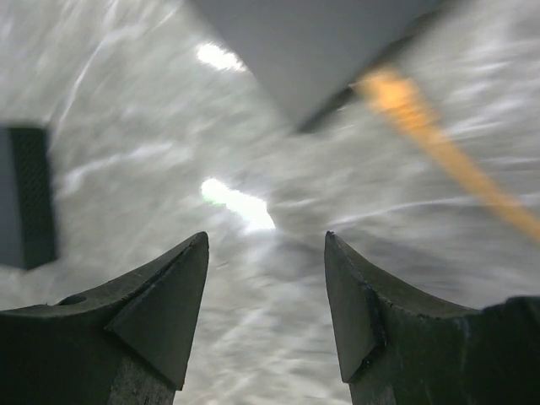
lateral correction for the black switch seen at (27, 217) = left
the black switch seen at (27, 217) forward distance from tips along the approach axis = 49 mm
